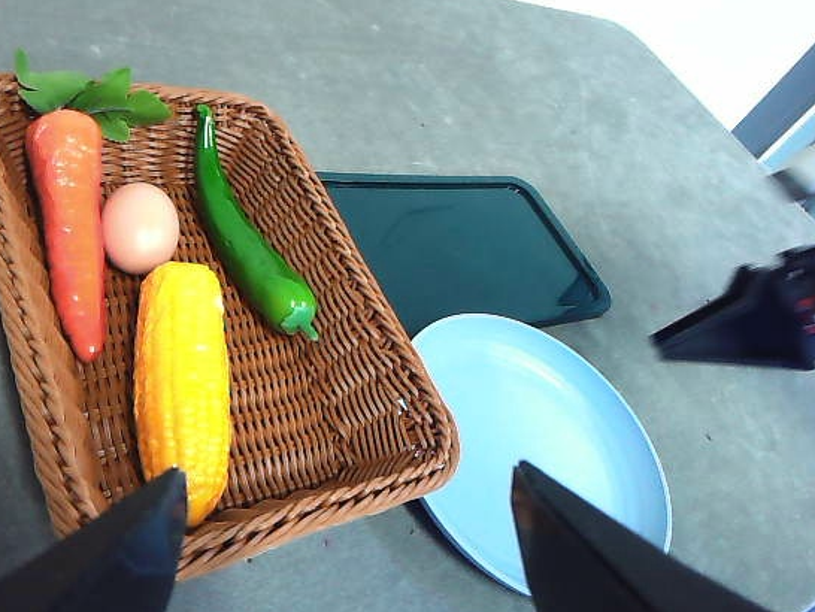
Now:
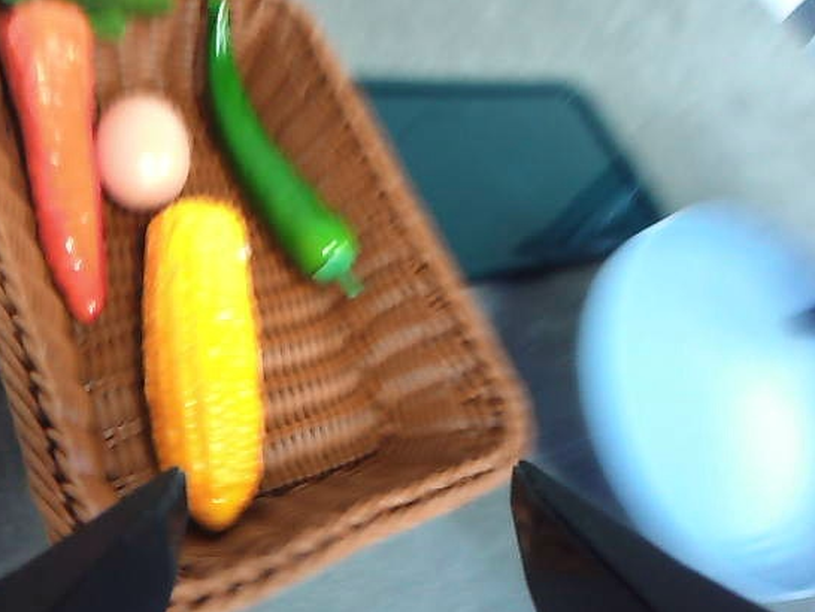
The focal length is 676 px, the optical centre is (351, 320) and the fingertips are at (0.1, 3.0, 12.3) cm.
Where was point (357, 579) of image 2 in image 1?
[315, 588]
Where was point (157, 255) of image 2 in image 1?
[148, 302]
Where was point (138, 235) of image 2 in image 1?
[133, 294]
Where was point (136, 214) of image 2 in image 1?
[133, 275]
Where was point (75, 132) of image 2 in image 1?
[85, 207]
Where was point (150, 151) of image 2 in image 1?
[146, 226]
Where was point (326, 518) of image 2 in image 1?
[280, 506]
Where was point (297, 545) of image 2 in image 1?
[252, 525]
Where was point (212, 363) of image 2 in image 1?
[189, 384]
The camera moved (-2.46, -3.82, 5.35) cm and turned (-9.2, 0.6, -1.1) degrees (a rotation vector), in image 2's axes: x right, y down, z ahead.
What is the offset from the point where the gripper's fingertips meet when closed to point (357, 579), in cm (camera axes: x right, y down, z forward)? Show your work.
Match in image 1: (315, 588)
Lens distortion: small
Corrected for the turn = (315, 588) rotated by (9.2, -0.6, 1.1) degrees = (306, 468)
Parallax in y = 468 - 579 = -111 px
Pixels from centre = 468 - 320 = 148 px
Depth = (focal length × move down - pixels from centre × move ahead) / parallax = (676 × (-3.82) - 148 × 5.35) / (-111) = (-2582.32 - 791.8) / (-111) = -3374.12 / (-111) = 30.4 cm
Right of the camera = (x - centre x) × depth / focal length = (357 - 351) × 30.4 / 676 = 0.3 cm
Down from the camera = (y - centre y) × depth / focal length = (579 - 320) × 30.4 / 676 = 11.6 cm
Offset = (right, down, depth) - fingertips = (0.3, 11.6, 30.4) - (0.1, 3.0, 12.3) = (0.2, 8.6, 18.1) cm
Would closing now pinch that exact spot? no
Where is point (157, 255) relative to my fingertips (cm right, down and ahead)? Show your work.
Match in image 1: (148, 302)
Lens distortion: small
Corrected for the turn = (148, 302) rotated by (9.2, -0.6, 1.1) degrees = (138, 188)
Parallax in y = 188 - 255 = -67 px
Pixels from centre = 188 - 320 = -132 px
Depth = (focal length × move down - pixels from centre × move ahead) / parallax = (676 × (-3.82) - (-132) × 5.35) / (-67) = (-2582.32 - (-706.2)) / (-67) = -1876.12 / (-67) = 28.0 cm
Right of the camera = (x - centre x) × depth / focal length = (157 - 351) × 28.0 / 676 = -8.0 cm
Down from the camera = (y - centre y) × depth / focal length = (255 - 320) × 28.0 / 676 = -2.7 cm
Offset = (right, down, depth) - fingertips = (-8.0, -2.7, 28.0) - (0.1, 3.0, 12.3) = (-8.1, -5.7, 15.7) cm
Would closing now pinch that exact spot? no
